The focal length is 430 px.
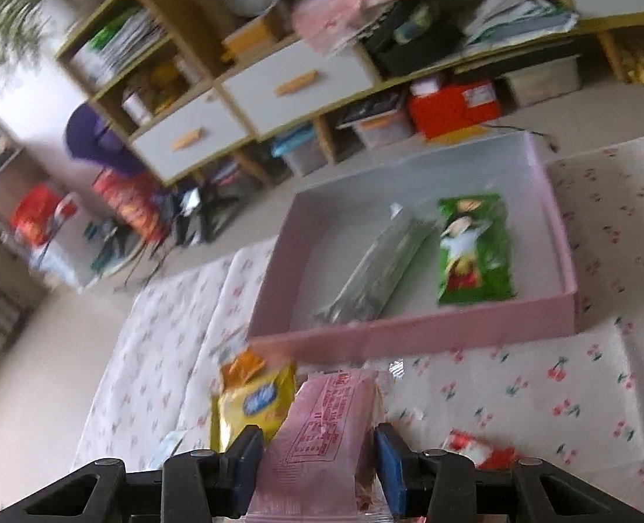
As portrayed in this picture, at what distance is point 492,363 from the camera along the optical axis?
0.275 m

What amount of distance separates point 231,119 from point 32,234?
1077mm

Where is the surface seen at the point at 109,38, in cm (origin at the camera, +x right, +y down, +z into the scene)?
(-58.4, -65.3, 100.9)

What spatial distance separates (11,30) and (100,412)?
1.351 metres

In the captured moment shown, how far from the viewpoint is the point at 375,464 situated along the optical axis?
11.5 centimetres

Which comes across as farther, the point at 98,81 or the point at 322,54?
the point at 98,81

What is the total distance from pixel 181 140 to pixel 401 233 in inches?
42.13

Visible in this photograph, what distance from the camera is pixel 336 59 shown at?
1010 millimetres

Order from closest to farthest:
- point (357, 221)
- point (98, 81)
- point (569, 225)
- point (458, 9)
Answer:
point (569, 225), point (357, 221), point (458, 9), point (98, 81)

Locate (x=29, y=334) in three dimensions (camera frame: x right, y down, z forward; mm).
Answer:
(-1572, 330, 1936)

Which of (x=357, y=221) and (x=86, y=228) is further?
(x=86, y=228)

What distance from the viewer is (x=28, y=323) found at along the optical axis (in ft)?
6.756

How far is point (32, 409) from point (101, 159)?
100.3 centimetres

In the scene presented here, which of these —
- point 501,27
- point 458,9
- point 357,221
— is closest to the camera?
point 357,221

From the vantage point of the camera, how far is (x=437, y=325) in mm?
277

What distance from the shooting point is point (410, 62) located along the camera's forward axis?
97.3 cm

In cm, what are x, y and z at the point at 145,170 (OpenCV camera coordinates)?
(-60.9, -33.3, 141.9)

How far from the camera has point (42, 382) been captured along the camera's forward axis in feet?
4.866

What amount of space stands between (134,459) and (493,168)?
462mm

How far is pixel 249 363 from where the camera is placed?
14.95 inches

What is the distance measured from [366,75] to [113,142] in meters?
0.861

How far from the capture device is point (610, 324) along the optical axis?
0.803 feet

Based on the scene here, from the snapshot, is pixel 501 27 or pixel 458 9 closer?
pixel 501 27
